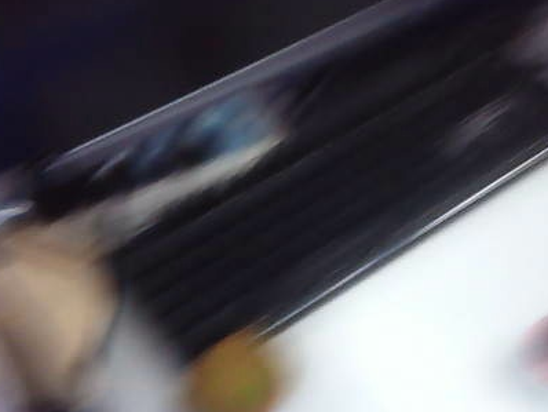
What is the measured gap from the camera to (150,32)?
39.0 cm

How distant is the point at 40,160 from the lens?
1.334 ft

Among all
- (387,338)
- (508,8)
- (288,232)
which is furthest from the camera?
(508,8)

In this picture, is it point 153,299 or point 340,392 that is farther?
point 153,299

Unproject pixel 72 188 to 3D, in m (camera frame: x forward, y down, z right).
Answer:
(0.527, -0.014, -0.160)

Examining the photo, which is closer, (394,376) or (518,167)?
(394,376)

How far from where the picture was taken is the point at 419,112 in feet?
1.75

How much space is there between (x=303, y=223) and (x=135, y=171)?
0.16 metres

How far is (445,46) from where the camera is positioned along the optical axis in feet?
1.94

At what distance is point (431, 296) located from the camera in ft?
1.45

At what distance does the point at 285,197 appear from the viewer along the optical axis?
48.8cm

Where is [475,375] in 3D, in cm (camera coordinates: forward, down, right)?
(39.1, 11.0, 13.1)

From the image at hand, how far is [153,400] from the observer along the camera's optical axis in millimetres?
427

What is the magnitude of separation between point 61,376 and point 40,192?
0.18 m

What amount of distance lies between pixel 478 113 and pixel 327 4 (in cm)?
17.1

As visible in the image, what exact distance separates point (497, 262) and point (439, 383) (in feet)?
0.37

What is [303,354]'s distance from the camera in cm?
42.8

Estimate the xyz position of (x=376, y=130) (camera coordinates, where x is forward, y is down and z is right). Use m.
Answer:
(0.525, -0.064, 0.086)

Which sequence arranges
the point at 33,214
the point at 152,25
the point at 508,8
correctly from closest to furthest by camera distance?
the point at 152,25 → the point at 33,214 → the point at 508,8

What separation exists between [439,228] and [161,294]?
219 millimetres

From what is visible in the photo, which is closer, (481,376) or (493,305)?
(481,376)

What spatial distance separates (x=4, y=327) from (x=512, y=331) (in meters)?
0.31

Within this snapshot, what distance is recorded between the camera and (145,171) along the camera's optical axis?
0.55 m
